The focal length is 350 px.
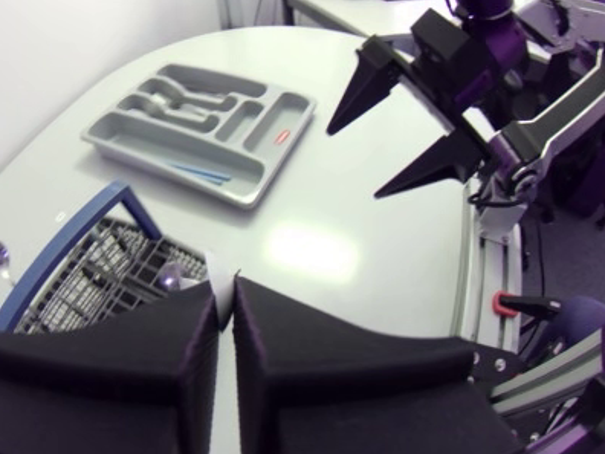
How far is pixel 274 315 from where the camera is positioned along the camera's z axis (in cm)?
6.9

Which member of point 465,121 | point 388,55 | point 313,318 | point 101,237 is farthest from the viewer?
point 101,237

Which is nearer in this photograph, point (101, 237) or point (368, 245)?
point (101, 237)

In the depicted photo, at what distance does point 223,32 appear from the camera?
34.88 inches

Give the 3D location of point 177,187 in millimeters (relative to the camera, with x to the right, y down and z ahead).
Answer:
(-197, -63, 523)

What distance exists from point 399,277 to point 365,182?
0.556ft

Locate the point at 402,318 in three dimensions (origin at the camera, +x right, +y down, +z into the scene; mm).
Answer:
(130, 116, 418)

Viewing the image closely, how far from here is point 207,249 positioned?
461mm

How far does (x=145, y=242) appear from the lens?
0.322 meters

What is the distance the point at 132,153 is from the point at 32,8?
17.94 inches

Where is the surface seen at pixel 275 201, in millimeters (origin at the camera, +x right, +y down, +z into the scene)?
(-40, -39, 517)

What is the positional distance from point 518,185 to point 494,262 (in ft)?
0.386

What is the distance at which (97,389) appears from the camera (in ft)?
0.109

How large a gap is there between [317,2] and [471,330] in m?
1.172

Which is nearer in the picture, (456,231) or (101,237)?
(101,237)

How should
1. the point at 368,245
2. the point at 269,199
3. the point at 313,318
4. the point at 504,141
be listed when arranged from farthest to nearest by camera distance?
the point at 269,199
the point at 368,245
the point at 504,141
the point at 313,318

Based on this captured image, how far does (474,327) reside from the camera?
0.373m

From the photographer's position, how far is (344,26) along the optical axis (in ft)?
3.223

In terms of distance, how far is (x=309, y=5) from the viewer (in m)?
1.096

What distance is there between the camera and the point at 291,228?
19.25 inches

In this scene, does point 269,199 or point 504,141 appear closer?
point 504,141

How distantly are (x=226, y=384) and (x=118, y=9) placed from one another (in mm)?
936

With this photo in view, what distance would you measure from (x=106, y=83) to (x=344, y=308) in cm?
77.5
